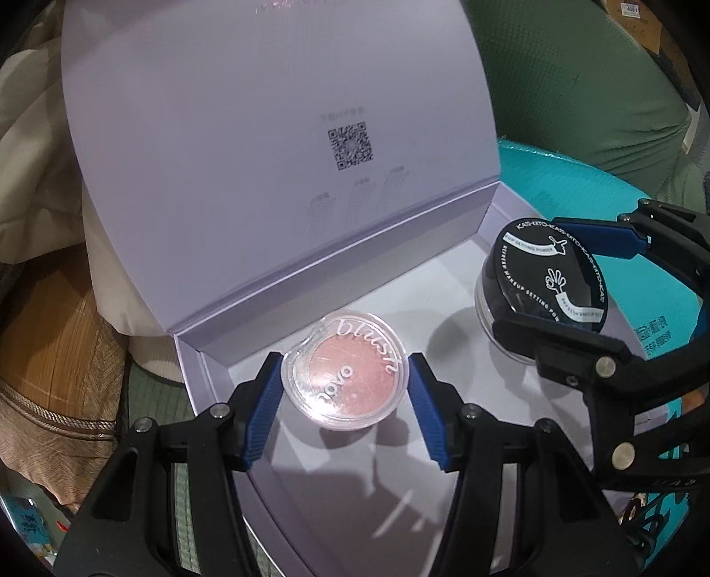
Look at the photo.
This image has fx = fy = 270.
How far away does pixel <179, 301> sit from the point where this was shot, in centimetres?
10.2
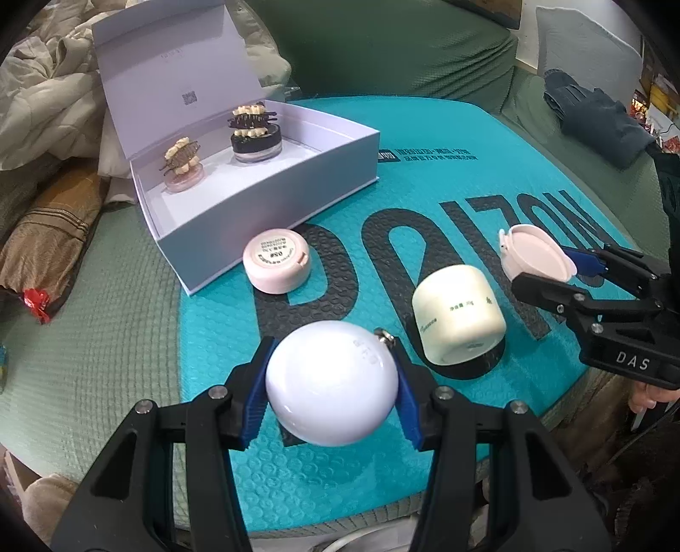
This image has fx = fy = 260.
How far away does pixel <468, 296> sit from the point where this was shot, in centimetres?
12.8
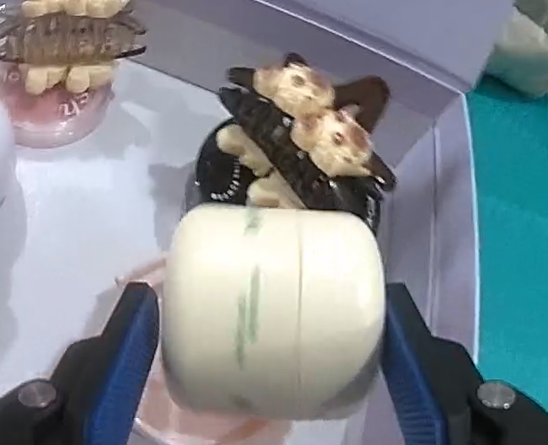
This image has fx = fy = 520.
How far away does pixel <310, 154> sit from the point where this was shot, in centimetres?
13.6
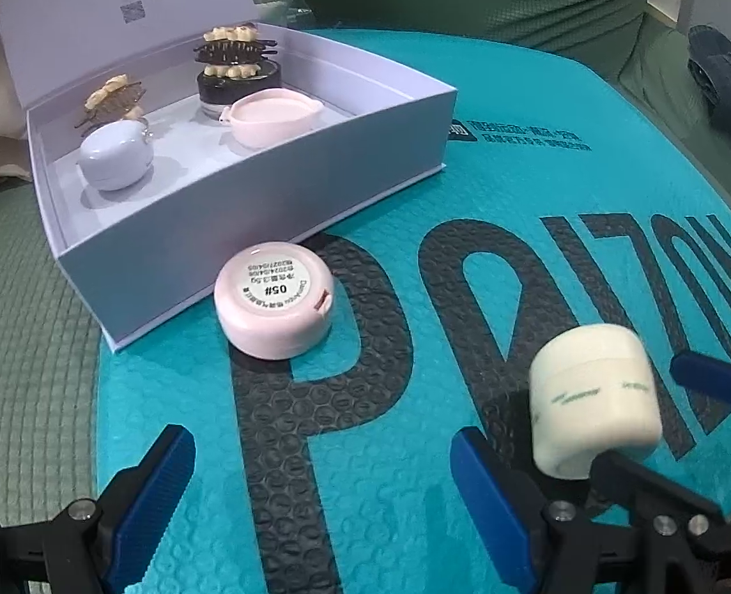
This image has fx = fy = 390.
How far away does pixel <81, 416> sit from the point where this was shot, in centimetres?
13.0
